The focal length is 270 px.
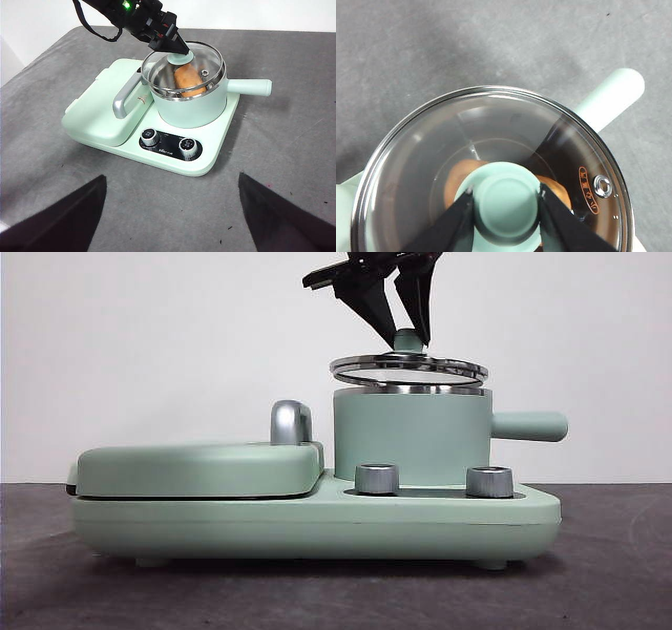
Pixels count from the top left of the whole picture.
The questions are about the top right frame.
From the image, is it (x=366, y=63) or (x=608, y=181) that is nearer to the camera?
(x=608, y=181)

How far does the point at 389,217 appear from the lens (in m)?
0.159

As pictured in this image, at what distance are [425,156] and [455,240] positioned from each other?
98 millimetres

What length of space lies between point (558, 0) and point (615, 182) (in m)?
0.311

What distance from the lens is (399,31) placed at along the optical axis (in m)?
0.360

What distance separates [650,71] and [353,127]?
39.1 centimetres

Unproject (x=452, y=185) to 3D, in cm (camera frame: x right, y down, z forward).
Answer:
(-3.6, 4.1, 18.3)

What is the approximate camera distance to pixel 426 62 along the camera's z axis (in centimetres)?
35.0

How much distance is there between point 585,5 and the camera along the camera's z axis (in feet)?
1.290

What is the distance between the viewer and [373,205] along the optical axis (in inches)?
6.10

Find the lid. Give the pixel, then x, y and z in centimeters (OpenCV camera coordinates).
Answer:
(490,137), at (-1.0, 0.9, 19.1)

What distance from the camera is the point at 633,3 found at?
1.315 feet

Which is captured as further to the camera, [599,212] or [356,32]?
[356,32]

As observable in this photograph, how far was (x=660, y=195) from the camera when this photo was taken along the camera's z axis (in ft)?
1.061

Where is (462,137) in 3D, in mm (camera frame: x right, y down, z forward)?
(-30, 8, 186)

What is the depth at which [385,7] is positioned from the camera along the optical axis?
36.9 centimetres

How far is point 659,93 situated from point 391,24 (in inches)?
14.65

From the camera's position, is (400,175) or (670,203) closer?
(400,175)
